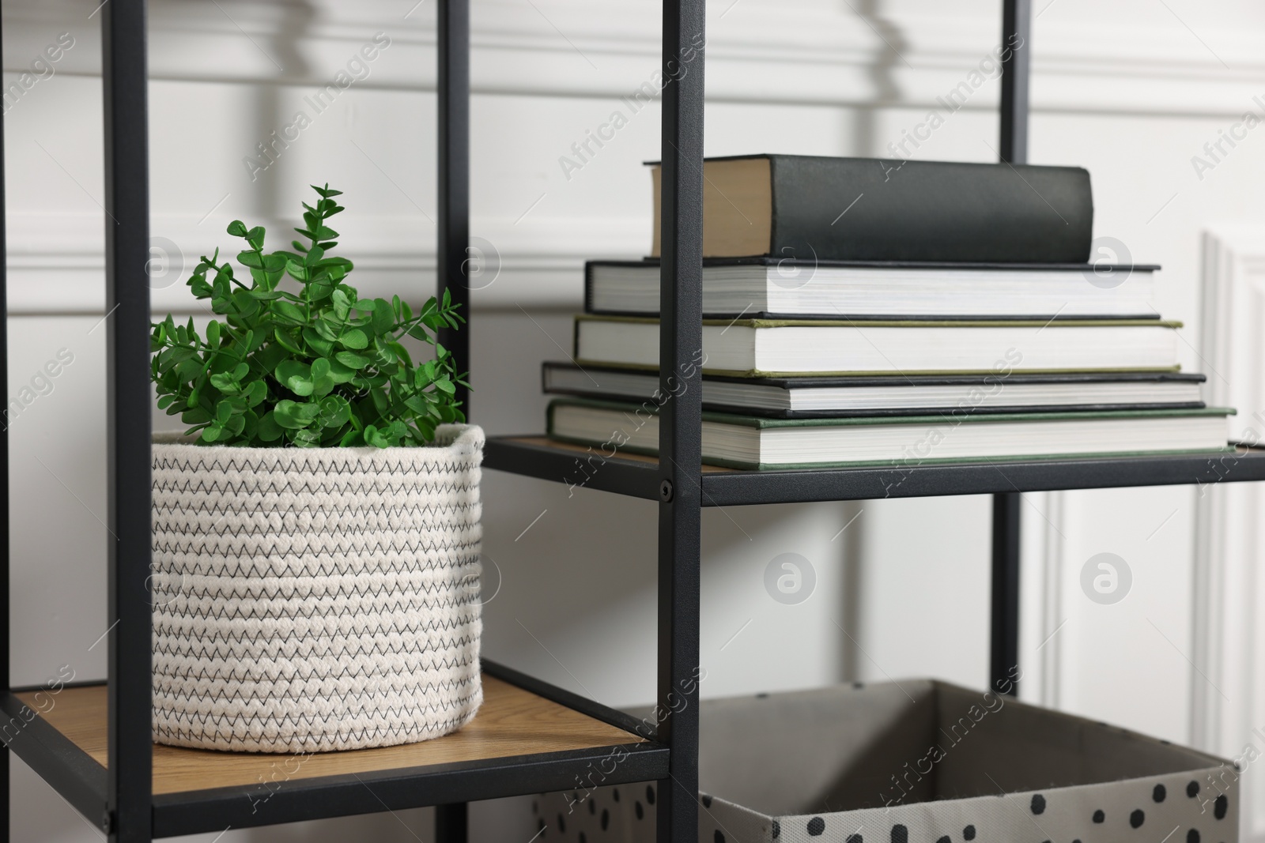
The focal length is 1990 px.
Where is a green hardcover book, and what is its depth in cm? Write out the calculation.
Pixel: (897, 434)
Edge pixels: (548, 429), (1226, 438)
Size in the image = sqrt((1226 - 548)**2 + (438 - 429)**2) = 678 px
True size ~ 34.3 cm
Distance = focal length * true size / size in the image = 1990 * 34.3 / 678 = 100.7 cm
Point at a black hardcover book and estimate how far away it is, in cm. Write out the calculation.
Pixel: (896, 392)
Edge pixels: (541, 381), (1199, 397)
Size in the image = sqrt((1199 - 541)**2 + (397 - 381)**2) = 658 px
True size ~ 33.4 cm
Distance = focal length * true size / size in the image = 1990 * 33.4 / 658 = 101.0 cm
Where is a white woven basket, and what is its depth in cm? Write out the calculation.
Pixel: (316, 594)
Edge pixels: (155, 642), (478, 543)
Size in the image = sqrt((478 - 155)**2 + (642 - 543)**2) = 338 px
True size ~ 15.3 cm
Distance = focal length * true size / size in the image = 1990 * 15.3 / 338 = 90.1 cm
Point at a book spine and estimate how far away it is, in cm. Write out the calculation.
Pixel: (927, 211)
Edge pixels: (773, 206), (1092, 216)
Size in the image = sqrt((1092 - 773)**2 + (216 - 206)**2) = 319 px
True size ~ 16.5 cm
Distance = focal length * true size / size in the image = 1990 * 16.5 / 319 = 102.9 cm
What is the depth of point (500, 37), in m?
1.169
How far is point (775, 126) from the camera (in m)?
1.249
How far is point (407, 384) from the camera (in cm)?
94.2
